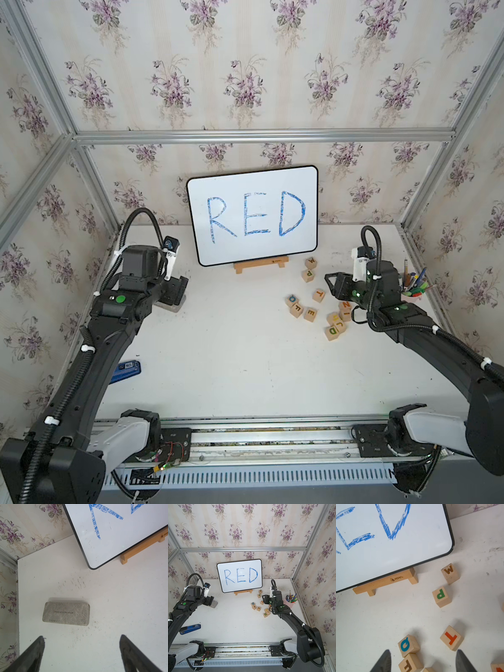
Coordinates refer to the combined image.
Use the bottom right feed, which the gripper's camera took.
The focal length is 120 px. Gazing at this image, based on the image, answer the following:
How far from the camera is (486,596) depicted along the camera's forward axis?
248mm

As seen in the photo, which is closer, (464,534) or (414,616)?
(414,616)

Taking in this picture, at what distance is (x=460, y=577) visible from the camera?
0.960 feet

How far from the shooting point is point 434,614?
28.1 cm

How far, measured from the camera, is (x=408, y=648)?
242 millimetres

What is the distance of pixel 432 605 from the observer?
11.50 inches

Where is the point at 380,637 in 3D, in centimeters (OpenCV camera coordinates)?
(-10.2, 11.8, 31.8)

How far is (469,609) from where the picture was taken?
25.1 centimetres

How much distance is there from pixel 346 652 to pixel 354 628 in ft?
0.199

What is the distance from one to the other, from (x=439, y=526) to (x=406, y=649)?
240 millimetres

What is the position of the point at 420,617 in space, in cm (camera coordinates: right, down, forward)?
(0.2, 6.6, 29.2)

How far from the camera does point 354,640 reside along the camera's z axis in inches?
13.85

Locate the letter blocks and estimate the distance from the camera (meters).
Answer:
(452, 638), 0.215 meters

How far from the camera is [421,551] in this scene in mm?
282

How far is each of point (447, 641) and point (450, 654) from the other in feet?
0.109

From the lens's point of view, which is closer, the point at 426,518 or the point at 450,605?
the point at 426,518

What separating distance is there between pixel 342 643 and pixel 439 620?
299mm

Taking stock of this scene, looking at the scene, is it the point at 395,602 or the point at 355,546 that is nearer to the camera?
the point at 355,546
